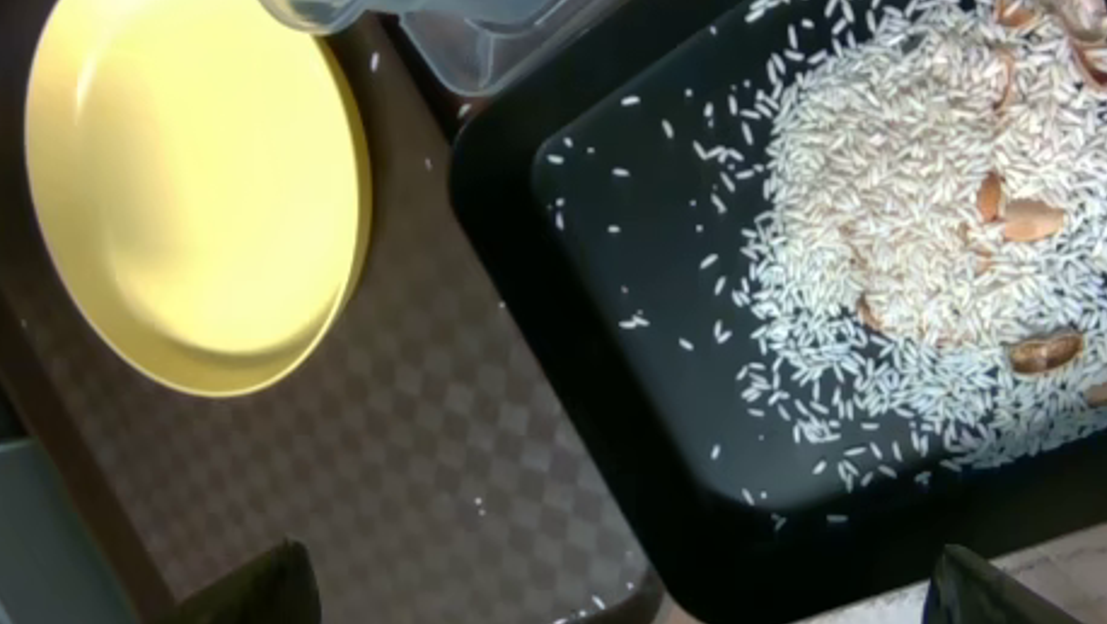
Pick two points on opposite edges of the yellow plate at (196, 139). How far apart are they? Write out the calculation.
Real size ~ 18.0 cm
Edge pixels: (46, 26), (334, 315)
Size in pixels = sqrt((334 - 46)**2 + (315 - 26)**2) = 408 px
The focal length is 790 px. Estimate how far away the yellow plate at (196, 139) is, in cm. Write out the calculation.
Depth = focal length * real size / size in pixels = 790 * 18.0 / 408 = 34.9 cm
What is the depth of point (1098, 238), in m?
0.221
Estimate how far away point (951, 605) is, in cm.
9.2
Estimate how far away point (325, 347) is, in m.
0.336
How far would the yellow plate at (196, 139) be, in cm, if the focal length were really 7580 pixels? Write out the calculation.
Depth = focal length * real size / size in pixels = 7580 * 18.0 / 408 = 334.4 cm
